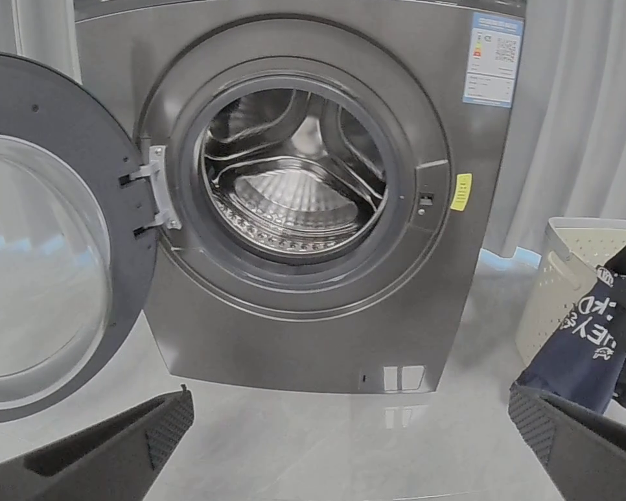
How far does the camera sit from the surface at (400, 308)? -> about 54.2 centimeters
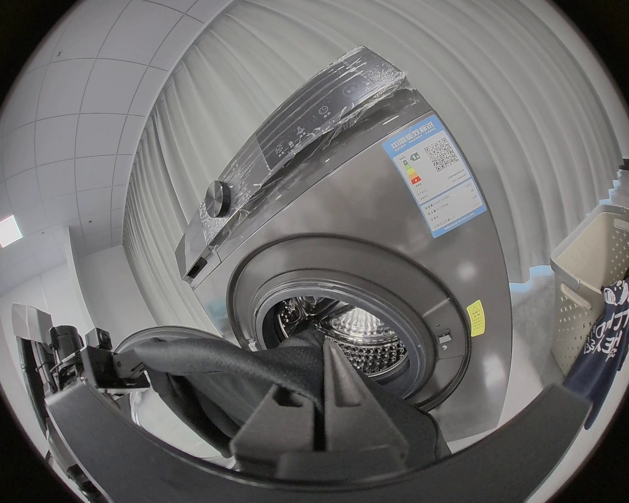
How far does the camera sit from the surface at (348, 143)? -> about 15.6 centimeters
